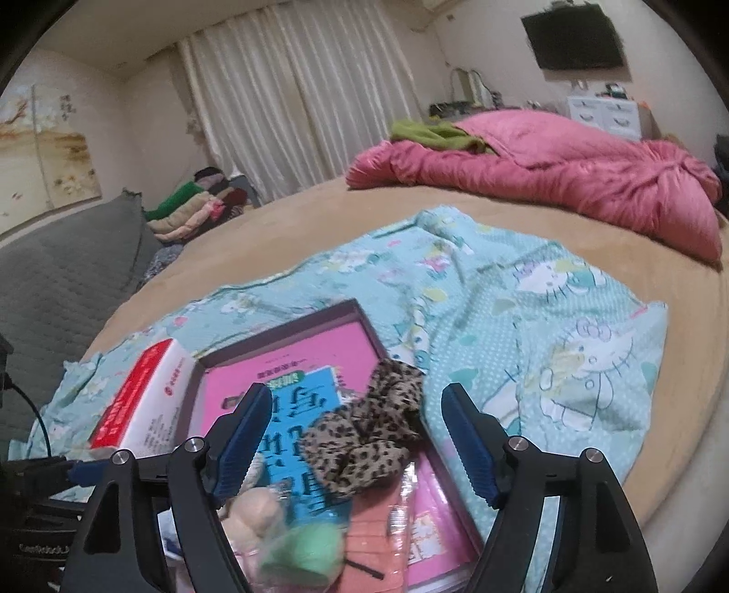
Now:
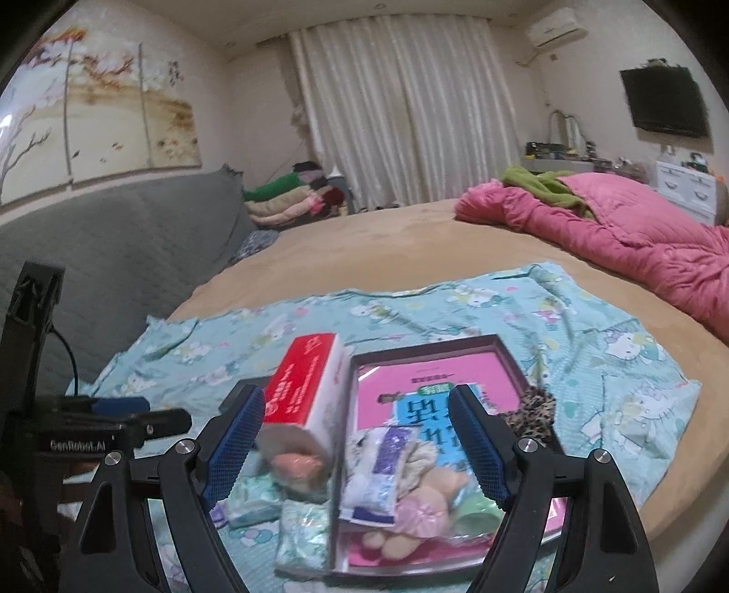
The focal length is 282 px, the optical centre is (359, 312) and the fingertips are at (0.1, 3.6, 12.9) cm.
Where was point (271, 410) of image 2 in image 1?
[102, 434]
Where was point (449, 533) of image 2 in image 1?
[265, 579]
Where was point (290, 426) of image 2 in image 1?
[111, 449]
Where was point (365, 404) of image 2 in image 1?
[209, 413]
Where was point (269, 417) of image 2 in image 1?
[99, 442]
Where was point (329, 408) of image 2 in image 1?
[157, 423]
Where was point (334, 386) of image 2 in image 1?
[167, 397]
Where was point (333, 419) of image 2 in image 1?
[164, 436]
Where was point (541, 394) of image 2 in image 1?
[397, 370]
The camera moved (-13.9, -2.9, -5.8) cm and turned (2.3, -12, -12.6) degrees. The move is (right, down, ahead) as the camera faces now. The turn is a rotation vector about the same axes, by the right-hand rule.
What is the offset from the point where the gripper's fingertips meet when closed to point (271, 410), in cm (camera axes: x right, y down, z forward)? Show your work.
In image 1: (102, 434)
Lens distortion: too large to triangulate
Depth by eye ≈ 27.2 cm
Right of the camera ≈ -9.2 cm
Down from the camera ≈ 10.2 cm
Offset = (right, down, depth) - fingertips = (-9.2, 10.2, 27.2) - (0.1, 3.6, 12.9) = (-9.3, 6.6, 14.3) cm
Between the fingers? no
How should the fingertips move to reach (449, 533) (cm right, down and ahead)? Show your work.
In image 1: (265, 579)
Lens distortion: too large to triangulate
Depth by eye ≈ 16.5 cm
Right of the camera ≈ 7.2 cm
Down from the camera ≈ 17.6 cm
Offset = (right, down, depth) - fingertips = (7.2, 17.6, 16.5) - (0.1, 3.6, 12.9) = (7.1, 14.0, 3.6) cm
Between the fingers? no
